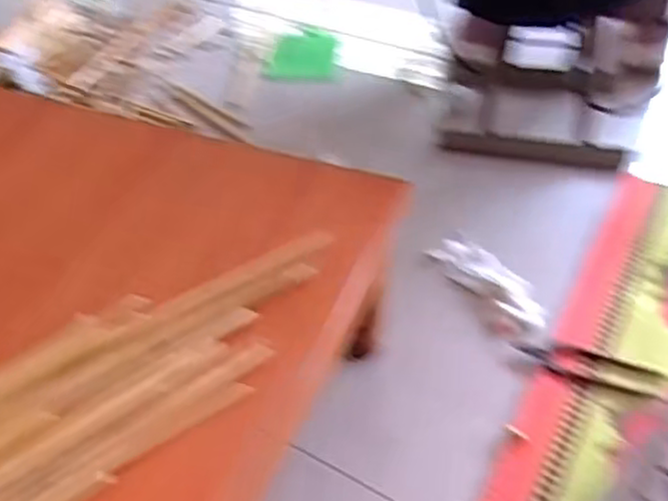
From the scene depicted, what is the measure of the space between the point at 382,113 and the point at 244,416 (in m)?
0.798

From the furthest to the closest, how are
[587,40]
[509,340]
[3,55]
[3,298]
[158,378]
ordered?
[3,55], [587,40], [509,340], [3,298], [158,378]

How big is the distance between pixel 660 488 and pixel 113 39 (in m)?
1.243

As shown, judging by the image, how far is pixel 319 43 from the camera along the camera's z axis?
4.497 feet

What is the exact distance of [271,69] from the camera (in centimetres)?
132.2

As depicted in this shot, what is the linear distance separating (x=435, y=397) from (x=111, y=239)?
388mm

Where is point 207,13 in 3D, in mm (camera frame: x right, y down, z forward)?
(-264, -494, 1523)

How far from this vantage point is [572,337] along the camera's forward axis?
2.751ft

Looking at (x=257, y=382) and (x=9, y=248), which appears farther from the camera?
(x=9, y=248)

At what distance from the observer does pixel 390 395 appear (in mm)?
826

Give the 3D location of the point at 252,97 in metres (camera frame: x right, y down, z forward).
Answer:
(-0.142, -0.265, 1.268)

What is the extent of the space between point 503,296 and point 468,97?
1.350 feet

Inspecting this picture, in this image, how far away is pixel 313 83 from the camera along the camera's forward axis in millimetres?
1280

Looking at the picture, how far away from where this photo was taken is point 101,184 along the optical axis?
2.389 feet

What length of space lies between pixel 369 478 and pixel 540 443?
0.575 ft

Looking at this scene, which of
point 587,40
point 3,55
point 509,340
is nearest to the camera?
point 509,340

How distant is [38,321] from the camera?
2.029 feet

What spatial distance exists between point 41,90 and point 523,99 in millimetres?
807

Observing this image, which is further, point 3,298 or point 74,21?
point 74,21

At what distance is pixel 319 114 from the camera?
124.2 cm

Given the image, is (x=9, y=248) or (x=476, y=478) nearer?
(x=9, y=248)

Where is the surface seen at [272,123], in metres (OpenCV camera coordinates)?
(-0.104, -0.213, 1.229)

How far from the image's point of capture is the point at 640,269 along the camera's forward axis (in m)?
0.927
